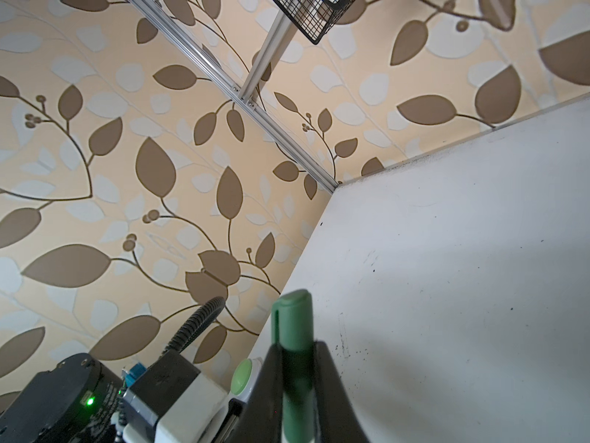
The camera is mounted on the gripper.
- camera depth of the spot at pixel (125, 271) (cm): 63.6
- nearest pick (the dark green pen cap at (292, 326), the spot at pixel (277, 217)): dark green pen cap at (292, 326)
- the spot at pixel (221, 402) camera range (cm): 13.8
- viewer distance to the spot at pixel (190, 159) (cm): 72.8
- camera range to the spot at pixel (47, 275) (cm): 56.9
